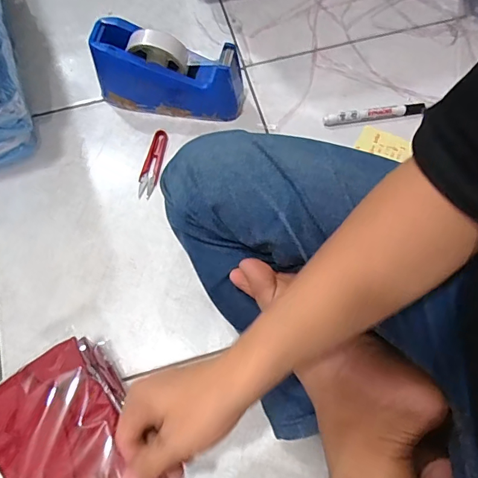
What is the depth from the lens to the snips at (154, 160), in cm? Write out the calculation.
Edges: (162, 129), (139, 198)
Real size parallel to the image plane ≈ 10.1 cm
Size in pixels = √((162 - 139)² + (198 - 129)²) = 73 px
Focal length ≈ 430 px
Depth = focal length × real size / size in pixels = 430 × 10.1 / 73 = 59.5 cm
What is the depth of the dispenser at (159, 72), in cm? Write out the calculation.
Edges: (91, 55), (244, 91)
Real size parallel to the image plane ≈ 21.5 cm
Size in pixels = √((244 - 91)² + (91 - 55)²) = 157 px
Depth = focal length × real size / size in pixels = 430 × 21.5 / 157 = 58.9 cm
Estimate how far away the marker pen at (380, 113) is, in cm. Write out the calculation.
Edges: (322, 121), (426, 107)
Real size parallel to the image plane ≈ 15.0 cm
Size in pixels = √((426 - 322)² + (121 - 107)²) = 105 px
Depth = focal length × real size / size in pixels = 430 × 15.0 / 105 = 61.4 cm
